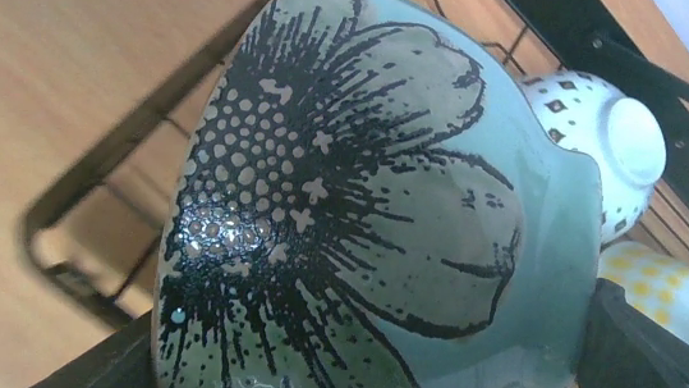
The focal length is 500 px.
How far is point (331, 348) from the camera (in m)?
0.07
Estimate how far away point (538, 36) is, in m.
0.34
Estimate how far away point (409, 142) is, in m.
0.08
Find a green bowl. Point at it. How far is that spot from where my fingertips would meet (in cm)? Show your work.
Where the fingertips would meet: at (388, 319), depth ≈ 9.5 cm
Green bowl: at (364, 223), depth ≈ 7.7 cm
Forward = object depth - fingertip depth = 7.7 - 9.5 = -1.8 cm
Right of the fingertips ≈ -0.4 cm
Down from the fingertips ≈ -2.1 cm
Distance = √(forward² + right² + down²) = √((-1.8)² + (-0.4)² + (-2.1)²) = 2.8 cm
